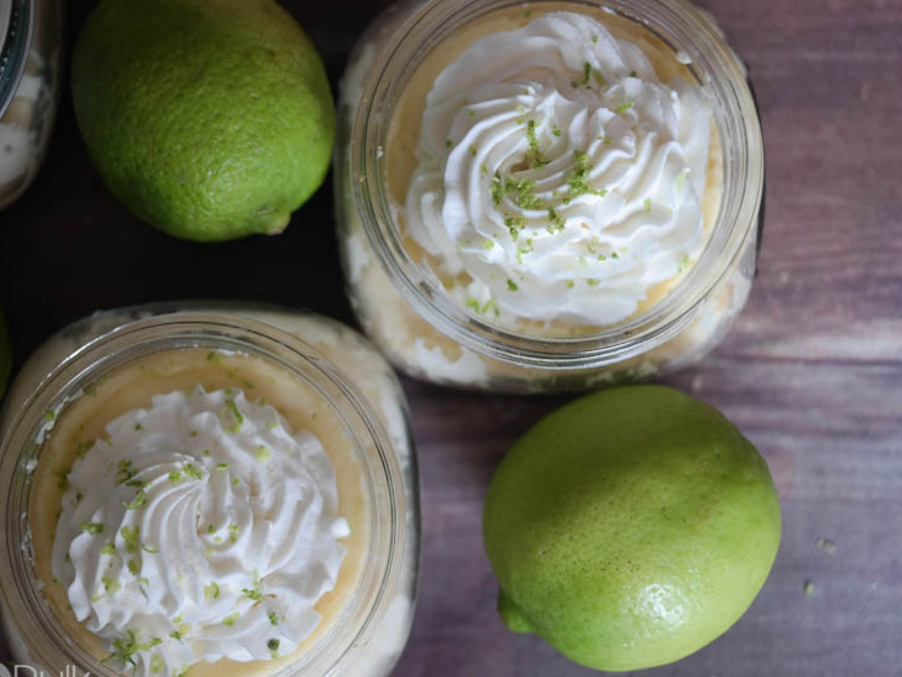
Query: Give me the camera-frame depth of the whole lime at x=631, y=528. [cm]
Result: 26.7 cm
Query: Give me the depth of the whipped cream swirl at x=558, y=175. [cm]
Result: 25.9 cm
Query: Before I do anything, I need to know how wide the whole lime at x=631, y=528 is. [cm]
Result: 5.8 cm
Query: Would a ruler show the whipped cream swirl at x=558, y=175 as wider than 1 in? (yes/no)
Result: Yes
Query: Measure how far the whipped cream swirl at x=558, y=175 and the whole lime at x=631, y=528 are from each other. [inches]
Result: 2.9 in
